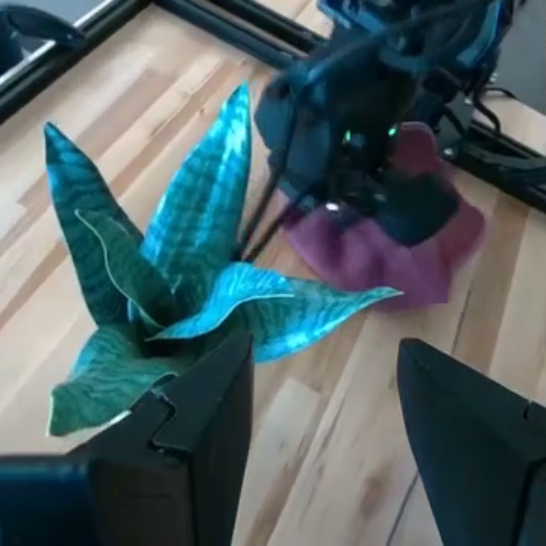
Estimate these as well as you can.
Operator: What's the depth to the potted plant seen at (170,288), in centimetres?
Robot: 30 cm
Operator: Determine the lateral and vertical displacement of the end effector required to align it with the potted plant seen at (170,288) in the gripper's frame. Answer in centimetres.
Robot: Left: 9 cm and down: 5 cm
